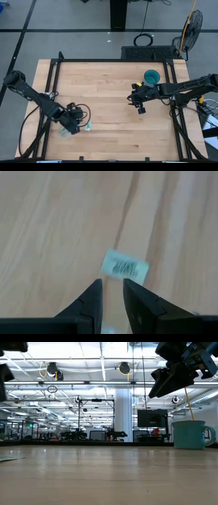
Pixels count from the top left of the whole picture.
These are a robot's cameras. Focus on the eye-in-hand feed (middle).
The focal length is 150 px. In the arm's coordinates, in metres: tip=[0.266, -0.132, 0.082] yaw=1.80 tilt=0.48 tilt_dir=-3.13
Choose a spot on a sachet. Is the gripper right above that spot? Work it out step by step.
Sachet: at (125, 266)
Going straight down, the gripper lands at: (98, 280)
Gap right in the picture ≈ 0.035 m
Gap up in the picture ≈ 0.018 m
Picture right, in the arm's axes = (cos(yaw), sin(yaw)) = (cos(1.80), sin(1.80)) = (-0.227, 0.974)
Picture up, in the arm's axes = (-sin(yaw), cos(yaw)) = (-0.974, -0.227)
Move = gap right × picture right + gap up × picture up = 0.035 × (-0.227, 0.974) + 0.018 × (-0.974, -0.227) = (-0.025, 0.030) m
New position = tip + move = (0.266, -0.132) + (-0.025, 0.030) = (0.241, -0.102) m
Length of the move = √((-0.025)² + 0.030²) = 0.039 m
Lined up (within 0.02 m)? 0.039 ≥ 0.02, so no
